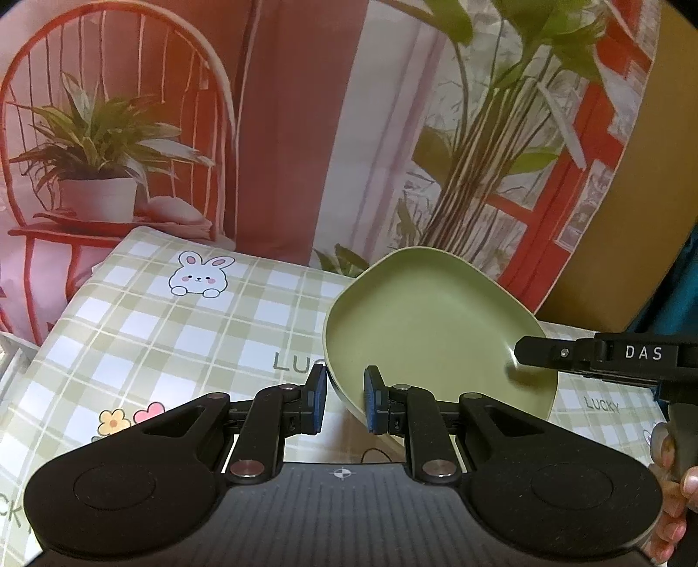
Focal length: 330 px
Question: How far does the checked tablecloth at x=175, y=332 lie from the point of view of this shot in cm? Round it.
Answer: Roughly 30 cm from the viewpoint.

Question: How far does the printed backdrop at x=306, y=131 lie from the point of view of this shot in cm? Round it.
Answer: Roughly 34 cm from the viewpoint.

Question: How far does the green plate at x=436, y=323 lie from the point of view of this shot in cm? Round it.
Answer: Roughly 21 cm from the viewpoint.

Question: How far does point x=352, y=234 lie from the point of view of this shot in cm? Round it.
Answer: Roughly 45 cm from the viewpoint.

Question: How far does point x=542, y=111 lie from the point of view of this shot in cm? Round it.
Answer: Roughly 29 cm from the viewpoint.

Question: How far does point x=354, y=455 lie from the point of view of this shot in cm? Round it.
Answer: Roughly 25 cm from the viewpoint.

